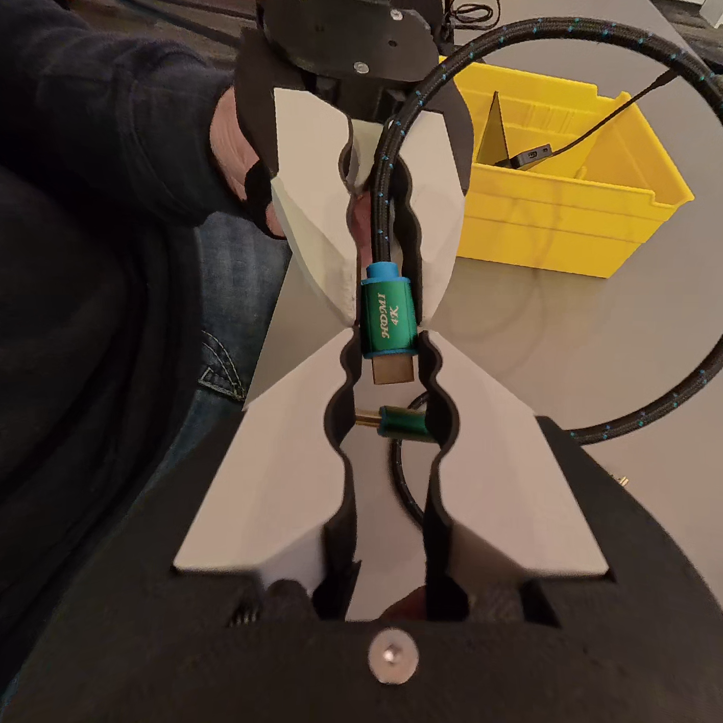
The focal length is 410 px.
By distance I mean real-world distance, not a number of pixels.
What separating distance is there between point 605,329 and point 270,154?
1.152 feet

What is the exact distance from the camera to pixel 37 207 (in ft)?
0.824

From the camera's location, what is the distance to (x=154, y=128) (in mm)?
257

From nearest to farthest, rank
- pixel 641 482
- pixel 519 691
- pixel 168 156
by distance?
pixel 519 691, pixel 168 156, pixel 641 482

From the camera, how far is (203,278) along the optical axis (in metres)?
0.366

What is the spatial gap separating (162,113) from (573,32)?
0.721 feet

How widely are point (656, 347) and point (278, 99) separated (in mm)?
382

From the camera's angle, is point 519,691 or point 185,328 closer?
point 519,691

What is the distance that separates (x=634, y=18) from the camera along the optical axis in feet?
3.393

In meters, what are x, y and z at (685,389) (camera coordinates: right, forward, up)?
(0.119, 0.142, -0.011)

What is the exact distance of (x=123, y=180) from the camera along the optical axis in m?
0.286

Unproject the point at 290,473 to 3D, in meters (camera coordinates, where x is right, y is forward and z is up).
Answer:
(-0.013, 0.079, -0.022)

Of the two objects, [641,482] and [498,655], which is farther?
[641,482]

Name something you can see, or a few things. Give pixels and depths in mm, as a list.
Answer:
- plug [386,318]: 138 mm

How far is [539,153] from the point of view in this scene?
44.3 centimetres

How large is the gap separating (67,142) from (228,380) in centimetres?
18.3

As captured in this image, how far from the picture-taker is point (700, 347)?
371mm

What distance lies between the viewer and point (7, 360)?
0.209 metres
